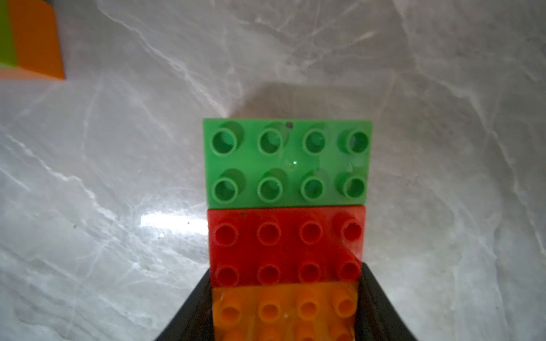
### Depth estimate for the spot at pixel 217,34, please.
0.099 m

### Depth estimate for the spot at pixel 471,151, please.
0.117 m

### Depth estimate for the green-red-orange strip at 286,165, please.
0.071 m

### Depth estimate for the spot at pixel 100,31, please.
0.096 m

